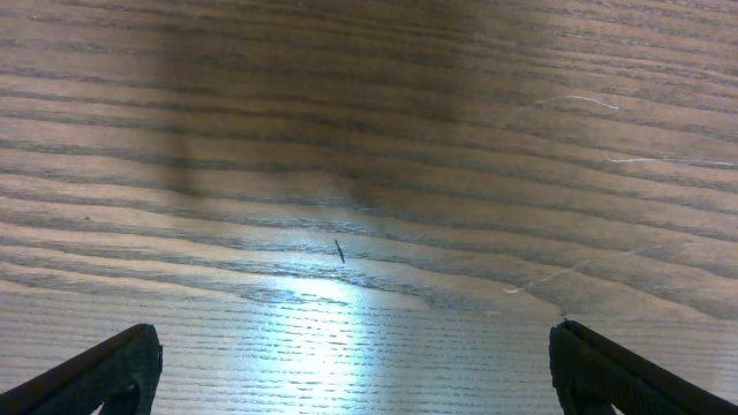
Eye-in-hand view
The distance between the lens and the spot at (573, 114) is 15.4 centimetres.
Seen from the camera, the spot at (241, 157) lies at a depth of 14.5 centimetres.
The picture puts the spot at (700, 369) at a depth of 18.5 centimetres.
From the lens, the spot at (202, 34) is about 13.6 centimetres away.
